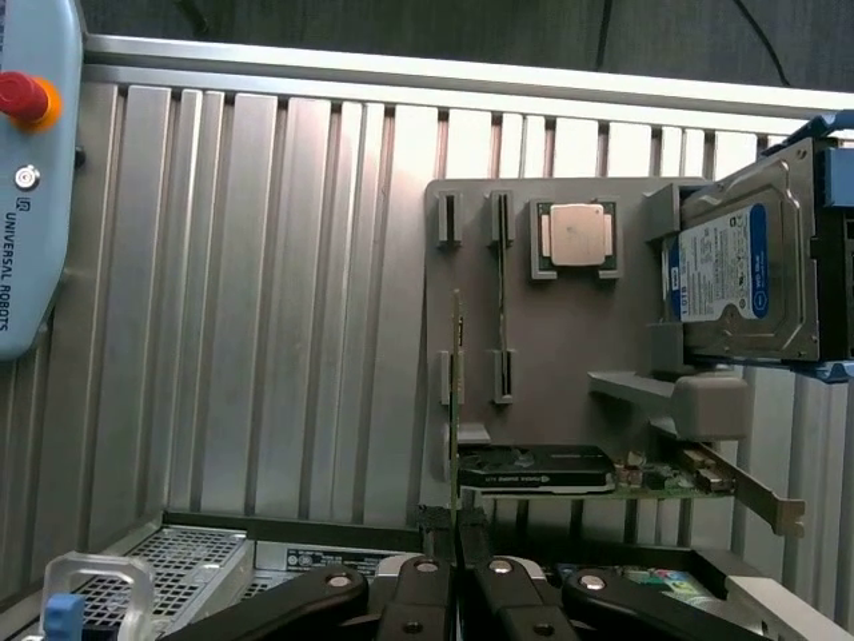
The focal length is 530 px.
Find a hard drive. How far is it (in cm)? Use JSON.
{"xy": [757, 279], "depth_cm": 26.7}
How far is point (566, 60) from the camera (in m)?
1.254
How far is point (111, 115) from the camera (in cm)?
38.5
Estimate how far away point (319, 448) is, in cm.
38.1
